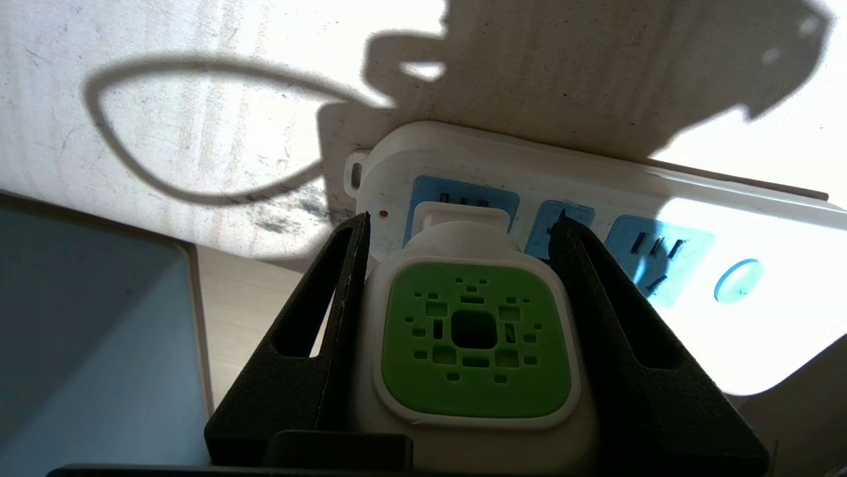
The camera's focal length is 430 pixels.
Q: Suppose the image is mirrored across its vertical midline. Is the power strip then right or left of centre?
A: left
Q: In a top-bottom mirrored copy of this photo, which side shows the power strip, left or right?
A: right
